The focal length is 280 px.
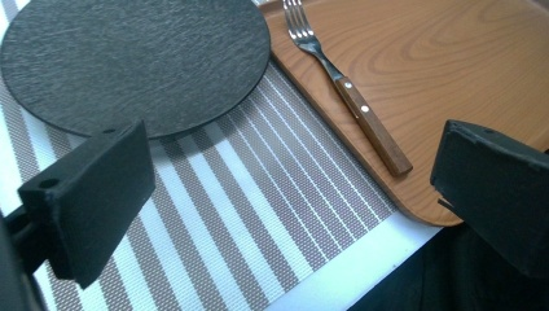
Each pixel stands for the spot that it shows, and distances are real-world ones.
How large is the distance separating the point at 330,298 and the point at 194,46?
22.6cm

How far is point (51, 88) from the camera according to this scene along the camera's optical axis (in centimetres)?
20.4

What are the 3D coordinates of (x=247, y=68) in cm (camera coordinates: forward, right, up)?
(23.2, -2.2, 7.3)

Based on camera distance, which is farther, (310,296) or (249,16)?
(249,16)

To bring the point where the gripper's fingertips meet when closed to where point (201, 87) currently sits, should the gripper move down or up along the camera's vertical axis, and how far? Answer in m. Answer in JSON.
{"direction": "up", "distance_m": 0.049}

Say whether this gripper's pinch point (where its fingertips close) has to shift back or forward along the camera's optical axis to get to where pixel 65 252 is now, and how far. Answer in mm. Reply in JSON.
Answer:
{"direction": "back", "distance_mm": 51}

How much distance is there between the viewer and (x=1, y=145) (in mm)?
197

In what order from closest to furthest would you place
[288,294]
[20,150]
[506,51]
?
[288,294], [20,150], [506,51]

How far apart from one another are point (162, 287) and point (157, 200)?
5.5 cm

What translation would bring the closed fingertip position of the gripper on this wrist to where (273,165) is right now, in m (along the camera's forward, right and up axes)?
(0.106, -0.005, -0.012)

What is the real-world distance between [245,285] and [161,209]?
0.075m

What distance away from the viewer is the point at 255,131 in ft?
0.743

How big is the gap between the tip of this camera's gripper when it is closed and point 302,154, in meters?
0.115

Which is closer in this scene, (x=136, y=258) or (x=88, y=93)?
(x=136, y=258)

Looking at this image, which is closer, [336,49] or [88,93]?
[88,93]

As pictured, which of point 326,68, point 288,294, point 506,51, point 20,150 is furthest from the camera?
point 506,51

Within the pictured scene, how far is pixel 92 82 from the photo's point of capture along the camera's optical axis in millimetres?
217

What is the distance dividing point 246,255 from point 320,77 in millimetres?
169

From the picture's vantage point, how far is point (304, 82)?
0.255m

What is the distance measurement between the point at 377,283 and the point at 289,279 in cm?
5.8

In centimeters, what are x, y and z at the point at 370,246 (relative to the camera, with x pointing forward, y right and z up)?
(19.3, 6.6, -6.3)

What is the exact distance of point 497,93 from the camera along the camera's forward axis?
27.6 centimetres

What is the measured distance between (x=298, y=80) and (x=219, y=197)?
12.3 cm

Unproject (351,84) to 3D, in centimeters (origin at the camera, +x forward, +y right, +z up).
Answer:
(24.7, 6.8, 6.2)

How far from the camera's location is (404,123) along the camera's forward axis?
0.244 metres

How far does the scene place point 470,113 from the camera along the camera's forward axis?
0.259 m

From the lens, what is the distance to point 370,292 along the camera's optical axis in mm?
186
